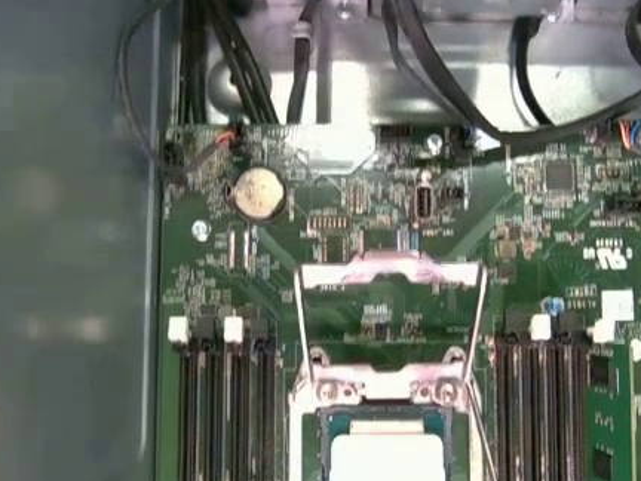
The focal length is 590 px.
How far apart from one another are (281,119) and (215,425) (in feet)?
0.434

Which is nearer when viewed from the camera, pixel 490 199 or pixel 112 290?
pixel 112 290

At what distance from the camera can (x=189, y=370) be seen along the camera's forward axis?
231 millimetres

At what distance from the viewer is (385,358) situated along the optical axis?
0.231 m

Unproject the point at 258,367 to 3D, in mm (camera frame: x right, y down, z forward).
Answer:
(-24, 50, 230)

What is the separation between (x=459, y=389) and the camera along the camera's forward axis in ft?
0.732

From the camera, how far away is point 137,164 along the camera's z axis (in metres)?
0.229

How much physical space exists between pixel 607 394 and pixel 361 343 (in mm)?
94

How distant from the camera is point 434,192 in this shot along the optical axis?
0.240 meters

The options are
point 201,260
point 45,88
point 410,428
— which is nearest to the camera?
point 45,88

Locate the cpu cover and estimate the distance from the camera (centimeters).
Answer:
[392, 264], 23.6 centimeters

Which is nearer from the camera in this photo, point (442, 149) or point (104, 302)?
point (104, 302)

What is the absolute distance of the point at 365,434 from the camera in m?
0.220

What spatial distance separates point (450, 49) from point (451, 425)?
0.162m

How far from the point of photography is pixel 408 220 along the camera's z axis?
0.239 m

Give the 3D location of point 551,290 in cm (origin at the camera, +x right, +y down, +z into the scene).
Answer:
(9.3, 2.0, 23.1)

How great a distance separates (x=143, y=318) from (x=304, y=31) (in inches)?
5.52

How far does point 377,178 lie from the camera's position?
24.3 cm
